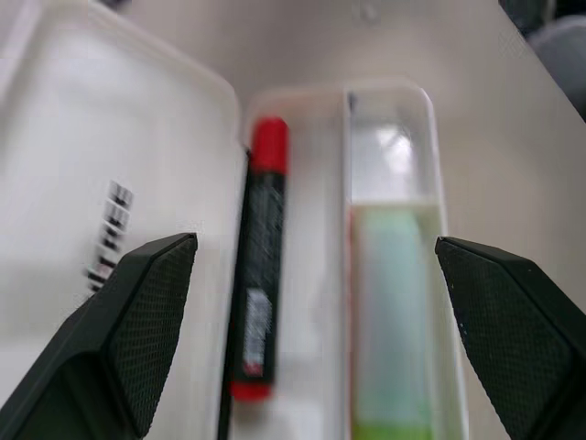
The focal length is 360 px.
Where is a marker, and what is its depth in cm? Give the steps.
Position in the image: (259, 270)
Edge pixels: (251, 401), (267, 118)
Apparent size = √((267 - 251)² + (401 - 118)²) = 283 px
Actual size ≈ 12.8 cm
Distance = focal length × actual size / apparent size = 360 × 12.8 / 283 = 16.3 cm
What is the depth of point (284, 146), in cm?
17.8
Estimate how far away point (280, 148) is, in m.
0.175
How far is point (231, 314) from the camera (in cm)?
15.1
